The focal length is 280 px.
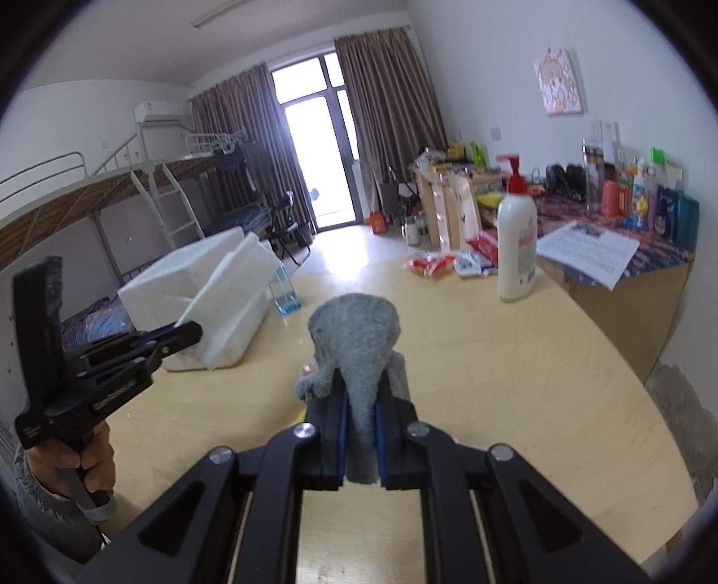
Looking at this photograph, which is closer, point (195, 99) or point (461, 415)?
point (461, 415)

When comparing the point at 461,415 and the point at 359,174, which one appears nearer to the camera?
the point at 461,415

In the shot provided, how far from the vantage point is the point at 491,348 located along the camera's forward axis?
286mm

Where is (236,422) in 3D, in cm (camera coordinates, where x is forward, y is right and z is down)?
(26.9, -13.9, 13.2)

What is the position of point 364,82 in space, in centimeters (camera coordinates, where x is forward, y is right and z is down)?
(262.0, 6.4, -280.9)

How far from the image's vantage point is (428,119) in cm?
279.0

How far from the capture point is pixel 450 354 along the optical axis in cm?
29.6

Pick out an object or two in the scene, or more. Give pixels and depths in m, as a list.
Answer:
- grey sock (354, 333): 0.103 m

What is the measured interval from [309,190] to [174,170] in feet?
6.424

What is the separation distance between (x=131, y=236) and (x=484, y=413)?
324.4cm

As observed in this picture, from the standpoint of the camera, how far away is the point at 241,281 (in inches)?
8.81

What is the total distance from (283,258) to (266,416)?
10.147ft

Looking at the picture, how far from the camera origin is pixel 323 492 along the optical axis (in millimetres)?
187

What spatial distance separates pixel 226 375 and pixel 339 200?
3.686 m

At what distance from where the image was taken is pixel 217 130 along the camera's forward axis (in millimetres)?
2962

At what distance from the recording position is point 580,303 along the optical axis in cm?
35.4

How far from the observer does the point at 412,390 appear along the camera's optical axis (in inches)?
10.45

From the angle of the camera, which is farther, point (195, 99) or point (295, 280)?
point (195, 99)
